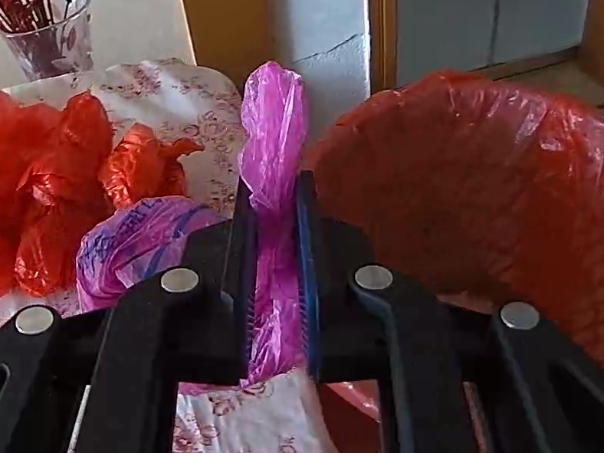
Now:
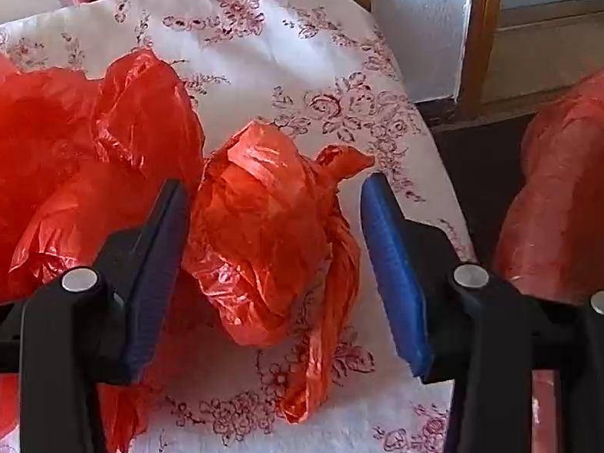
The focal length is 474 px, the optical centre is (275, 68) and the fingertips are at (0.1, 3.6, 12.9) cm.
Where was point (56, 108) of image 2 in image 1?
[40, 123]
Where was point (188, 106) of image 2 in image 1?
[108, 122]
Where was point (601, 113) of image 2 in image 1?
[352, 123]
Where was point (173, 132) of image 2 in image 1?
[98, 130]
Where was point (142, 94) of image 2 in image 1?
[85, 112]
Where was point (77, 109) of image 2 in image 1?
[50, 123]
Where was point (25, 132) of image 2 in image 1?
[23, 136]
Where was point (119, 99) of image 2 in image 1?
[73, 114]
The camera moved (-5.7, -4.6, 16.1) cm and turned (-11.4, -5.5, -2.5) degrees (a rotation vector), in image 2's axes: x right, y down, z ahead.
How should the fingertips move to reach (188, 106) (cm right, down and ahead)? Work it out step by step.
Match in image 1: (108, 122)
Lens distortion: small
Corrected for the turn = (108, 122) rotated by (11.4, 5.5, 2.5) degrees = (158, 21)
Shift in y = 21 - 106 = -85 px
Pixels from centre = 21 - 68 = -47 px
Depth = (focal length · move down - pixels from centre · move ahead) / shift = (474 · (-4.6) - (-47) · 16.1) / (-85) = (-2180.4 - (-756.7)) / (-85) = -1423.7 / (-85) = 16.7 cm
Right of the camera = (x - centre x) · depth / focal length = (188 - 275) · 16.7 / 474 = -3.1 cm
Down from the camera = (y - centre y) · depth / focal length = (106 - 68) · 16.7 / 474 = 1.3 cm
From the fingertips = (right, down, depth) - fingertips = (-3.1, 1.3, 16.7) - (0.1, 3.6, 12.9) = (-3.2, -2.3, 3.8) cm
If I closed now, would that point be between the fingertips? no
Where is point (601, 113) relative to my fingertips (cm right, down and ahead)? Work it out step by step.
Match in image 1: (352, 123)
Lens distortion: too large to triangulate
Depth ≈ 17.5 cm
Right of the camera ≈ 14.6 cm
Down from the camera ≈ 2.0 cm
From the fingertips = (right, down, depth) - fingertips = (14.6, 2.0, 17.5) - (0.1, 3.6, 12.9) = (14.5, -1.6, 4.6) cm
If I closed now, would that point be between the fingertips? no
